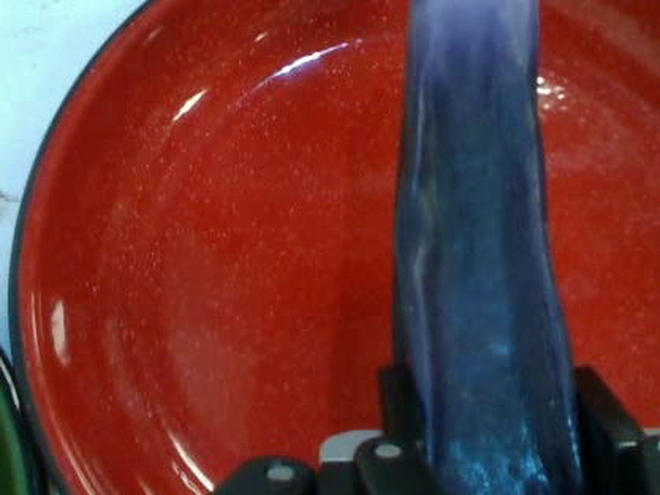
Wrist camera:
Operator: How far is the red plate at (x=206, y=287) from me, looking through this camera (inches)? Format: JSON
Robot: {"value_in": 11.9}
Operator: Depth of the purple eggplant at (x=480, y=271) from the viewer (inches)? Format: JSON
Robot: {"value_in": 6.7}
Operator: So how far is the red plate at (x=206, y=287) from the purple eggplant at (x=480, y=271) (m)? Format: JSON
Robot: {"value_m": 0.147}
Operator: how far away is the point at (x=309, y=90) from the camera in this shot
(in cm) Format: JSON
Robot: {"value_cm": 32.3}
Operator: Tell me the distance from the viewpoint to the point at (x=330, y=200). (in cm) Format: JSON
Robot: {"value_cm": 31.0}
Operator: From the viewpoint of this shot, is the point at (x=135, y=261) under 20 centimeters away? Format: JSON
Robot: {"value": false}
